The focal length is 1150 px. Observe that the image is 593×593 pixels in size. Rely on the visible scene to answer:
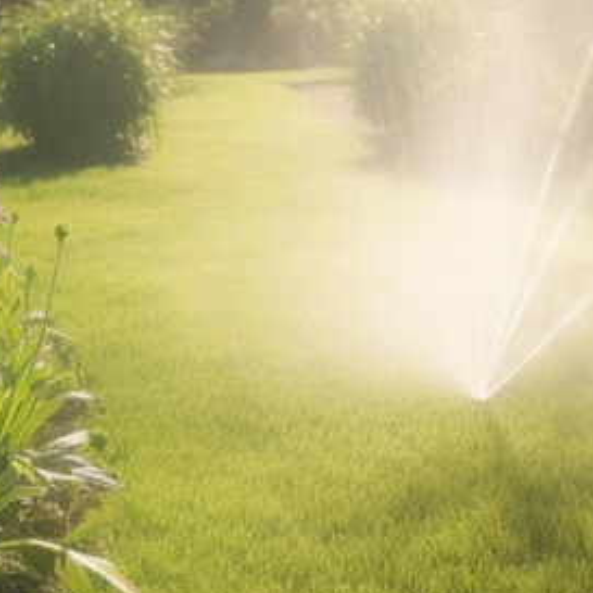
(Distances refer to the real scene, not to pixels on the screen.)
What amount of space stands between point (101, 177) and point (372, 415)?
6370 mm

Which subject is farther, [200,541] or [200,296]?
[200,296]

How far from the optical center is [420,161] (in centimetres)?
1101

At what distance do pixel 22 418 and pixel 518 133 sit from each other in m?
8.94

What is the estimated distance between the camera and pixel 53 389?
4253 mm

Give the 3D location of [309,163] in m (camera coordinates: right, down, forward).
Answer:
(0.12, -1.27, 11.07)

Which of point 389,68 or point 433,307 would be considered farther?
point 389,68

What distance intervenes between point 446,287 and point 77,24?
609cm

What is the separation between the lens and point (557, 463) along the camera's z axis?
4003 millimetres

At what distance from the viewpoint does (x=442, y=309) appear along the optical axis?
20.0 ft

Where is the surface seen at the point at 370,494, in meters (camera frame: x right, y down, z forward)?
(0.24, 0.63, 3.81)

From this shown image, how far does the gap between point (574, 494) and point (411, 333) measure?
1.97 meters

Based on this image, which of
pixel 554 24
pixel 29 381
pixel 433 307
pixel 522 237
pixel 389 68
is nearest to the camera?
pixel 29 381

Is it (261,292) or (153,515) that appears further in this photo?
(261,292)

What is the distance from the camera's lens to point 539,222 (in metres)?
8.24

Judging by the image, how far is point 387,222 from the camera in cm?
827

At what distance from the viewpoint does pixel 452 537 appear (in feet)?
11.4

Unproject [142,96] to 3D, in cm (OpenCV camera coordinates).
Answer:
(-149, -194, 1120)

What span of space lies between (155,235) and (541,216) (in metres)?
2.83

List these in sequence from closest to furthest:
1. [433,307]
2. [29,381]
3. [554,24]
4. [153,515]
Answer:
[29,381] < [153,515] < [433,307] < [554,24]

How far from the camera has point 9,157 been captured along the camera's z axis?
37.8 ft

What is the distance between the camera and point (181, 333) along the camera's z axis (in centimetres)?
564

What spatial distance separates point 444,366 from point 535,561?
1.86 metres
